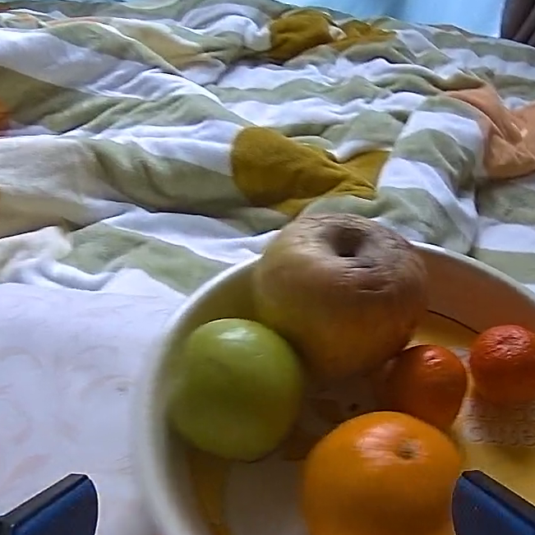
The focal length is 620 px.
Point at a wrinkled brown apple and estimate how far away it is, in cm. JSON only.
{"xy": [340, 287], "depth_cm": 22.6}
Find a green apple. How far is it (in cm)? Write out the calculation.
Position in the image: (233, 389)
Edges: (235, 318), (235, 460)
Apparent size = 460 - 318 = 142 px
Physical size ~ 5.2 cm
Distance = focal length * physical size / apparent size = 620 * 5.2 / 142 = 22.7 cm
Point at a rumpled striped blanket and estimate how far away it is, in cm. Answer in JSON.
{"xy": [192, 114], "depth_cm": 69.3}
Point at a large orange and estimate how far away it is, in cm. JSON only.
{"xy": [381, 492], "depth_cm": 18.6}
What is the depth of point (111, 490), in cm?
23.7
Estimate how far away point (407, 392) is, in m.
0.235
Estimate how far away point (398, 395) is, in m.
0.237
